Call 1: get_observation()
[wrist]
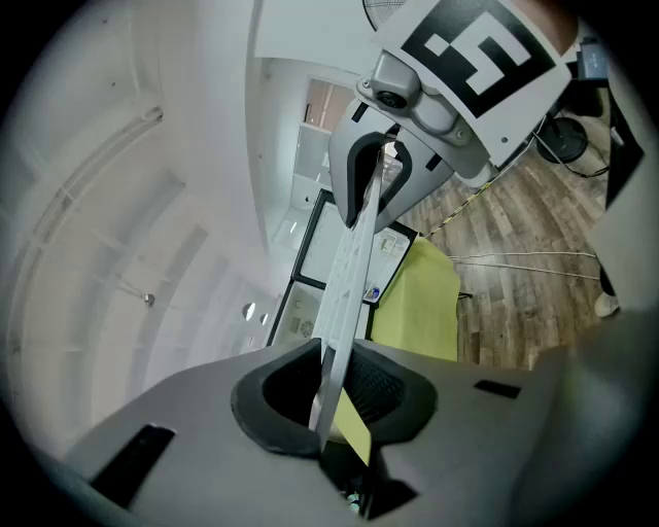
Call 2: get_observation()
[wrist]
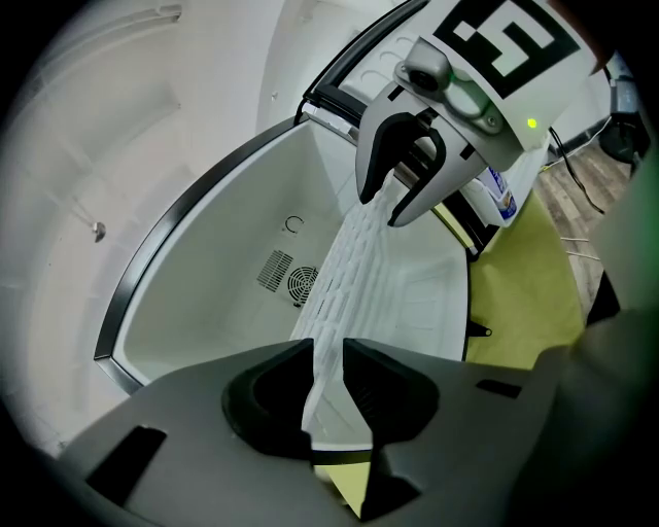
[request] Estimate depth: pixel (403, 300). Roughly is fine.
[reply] 0.4 m
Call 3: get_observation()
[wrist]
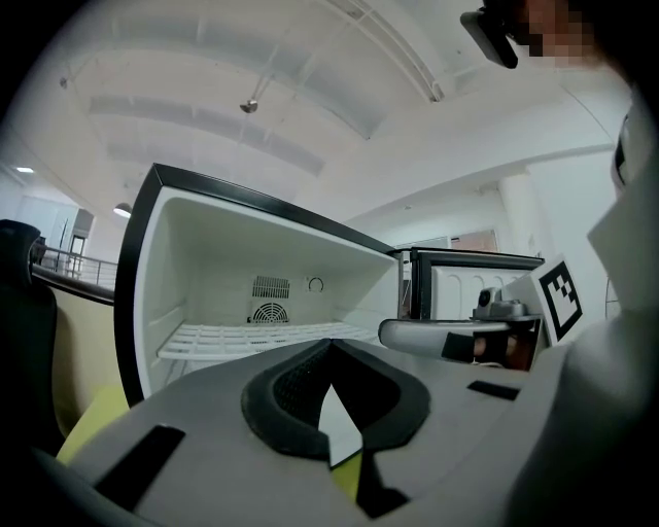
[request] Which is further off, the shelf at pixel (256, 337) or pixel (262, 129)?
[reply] pixel (262, 129)
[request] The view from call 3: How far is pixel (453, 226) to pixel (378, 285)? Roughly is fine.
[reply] 3.2 m
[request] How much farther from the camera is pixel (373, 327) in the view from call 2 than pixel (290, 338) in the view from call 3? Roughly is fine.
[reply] 0.1 m
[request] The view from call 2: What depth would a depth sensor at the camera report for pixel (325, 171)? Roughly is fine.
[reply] 0.3 m
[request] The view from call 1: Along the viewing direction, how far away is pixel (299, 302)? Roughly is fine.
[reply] 0.9 m
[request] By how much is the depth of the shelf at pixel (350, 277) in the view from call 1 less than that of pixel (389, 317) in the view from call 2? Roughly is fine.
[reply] 0.3 m
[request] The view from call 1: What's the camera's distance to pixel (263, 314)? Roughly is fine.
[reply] 4.3 m
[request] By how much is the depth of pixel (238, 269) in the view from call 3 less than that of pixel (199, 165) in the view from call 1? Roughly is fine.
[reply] 1.3 m
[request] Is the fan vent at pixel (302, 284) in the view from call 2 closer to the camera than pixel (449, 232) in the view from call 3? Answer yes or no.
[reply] yes
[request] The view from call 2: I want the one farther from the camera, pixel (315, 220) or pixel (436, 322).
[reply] pixel (315, 220)
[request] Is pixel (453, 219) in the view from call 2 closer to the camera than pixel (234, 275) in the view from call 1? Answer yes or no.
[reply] yes
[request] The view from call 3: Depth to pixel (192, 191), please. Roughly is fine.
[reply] 0.1 m
